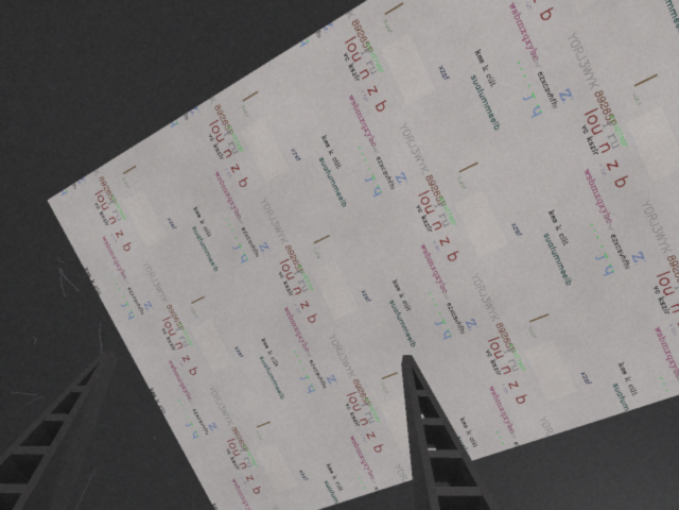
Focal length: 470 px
What distance separates the surface at [454, 24] from the camera? Roughly is fine.
20 centimeters.
What's the camera's distance to the surface at [255, 1]? Roughly is fine.
21 centimeters.
what is distance of the surface at [97, 131] to the camera
Roughly is fine.
24 centimeters.
Find the depth of the surface at [328, 346]. Roughly is fine.
23 centimeters.
Please tell me the depth of the surface at [160, 463] as seen from the camera. Roughly is fine.
27 centimeters.
does the camera sit more than 40 centimeters from the surface at [107, 116]
Yes or no?
No.
So how far away from us is the surface at [449, 405] in this picture? Roughly is fine.
23 centimeters.
What's the distance between the surface at [255, 1] and the surface at [97, 131]? Roughly is fine.
10 centimeters.
